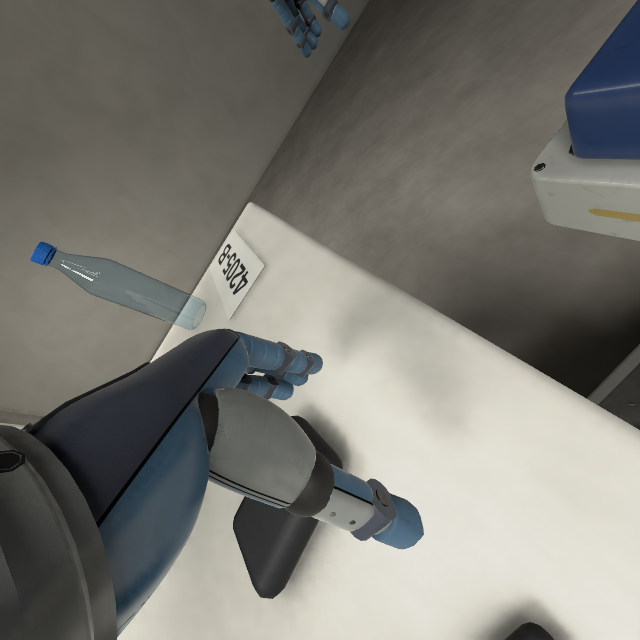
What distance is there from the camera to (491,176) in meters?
1.081

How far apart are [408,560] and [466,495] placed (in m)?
0.050

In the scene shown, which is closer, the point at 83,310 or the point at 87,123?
the point at 87,123

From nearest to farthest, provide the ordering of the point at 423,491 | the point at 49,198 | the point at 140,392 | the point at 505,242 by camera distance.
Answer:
1. the point at 140,392
2. the point at 423,491
3. the point at 505,242
4. the point at 49,198

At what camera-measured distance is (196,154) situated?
3.026 metres

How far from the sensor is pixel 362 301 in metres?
0.255

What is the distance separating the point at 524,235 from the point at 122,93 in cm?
352.4

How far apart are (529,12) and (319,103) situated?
81.53 inches

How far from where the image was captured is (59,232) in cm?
284.6

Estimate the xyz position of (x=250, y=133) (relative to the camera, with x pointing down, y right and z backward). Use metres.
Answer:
(-2.119, -0.790, -3.146)

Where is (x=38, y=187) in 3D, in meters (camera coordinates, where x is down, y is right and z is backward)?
(-1.259, -2.674, -2.630)

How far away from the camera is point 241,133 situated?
122.44 inches

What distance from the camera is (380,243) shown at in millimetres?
1389

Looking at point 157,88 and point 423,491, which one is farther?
point 157,88

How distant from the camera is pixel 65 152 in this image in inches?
102.27

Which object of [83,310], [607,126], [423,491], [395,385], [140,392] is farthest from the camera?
[83,310]

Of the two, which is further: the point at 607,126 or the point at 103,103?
the point at 103,103

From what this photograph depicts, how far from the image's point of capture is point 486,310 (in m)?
0.901

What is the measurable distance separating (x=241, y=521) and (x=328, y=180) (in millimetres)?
2205

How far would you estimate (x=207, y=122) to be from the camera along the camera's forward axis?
2938mm

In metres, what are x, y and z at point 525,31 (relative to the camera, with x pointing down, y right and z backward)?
(-1.296, 0.923, -1.244)

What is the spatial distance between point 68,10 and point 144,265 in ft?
7.017

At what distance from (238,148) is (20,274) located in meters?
2.650
